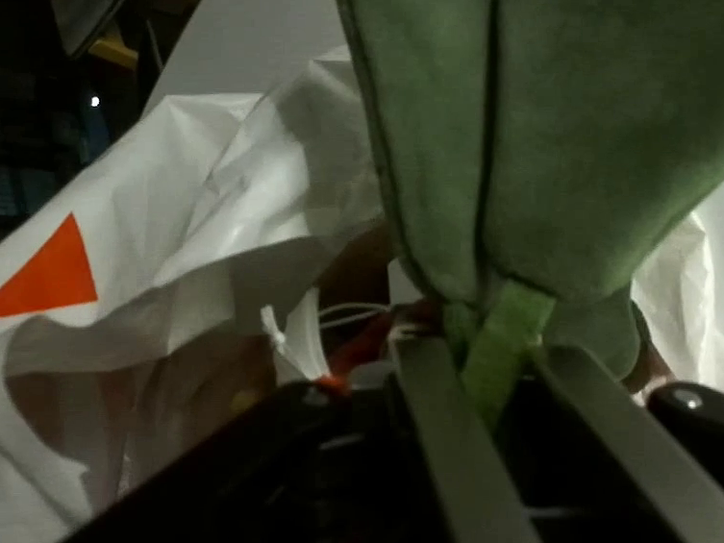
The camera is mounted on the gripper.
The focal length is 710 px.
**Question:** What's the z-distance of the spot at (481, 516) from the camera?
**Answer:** Maybe 0.085 m.

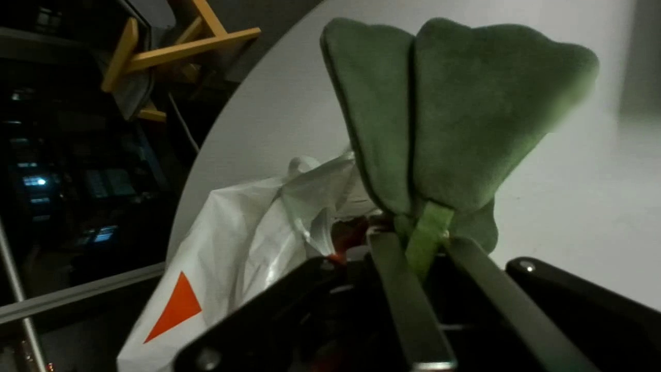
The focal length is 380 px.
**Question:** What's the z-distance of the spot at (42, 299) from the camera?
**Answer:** Maybe 1.348 m.

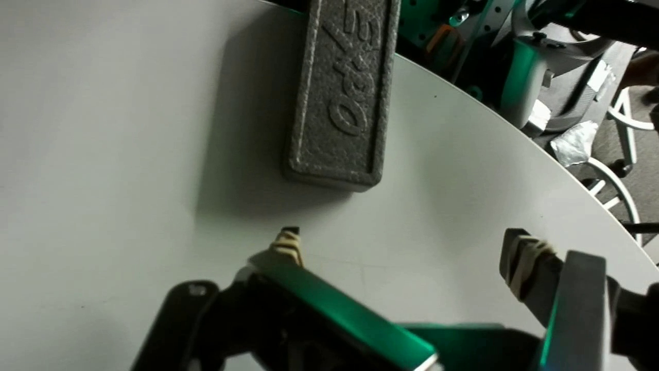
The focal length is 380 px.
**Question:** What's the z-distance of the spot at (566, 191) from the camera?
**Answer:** Maybe 0.249 m.

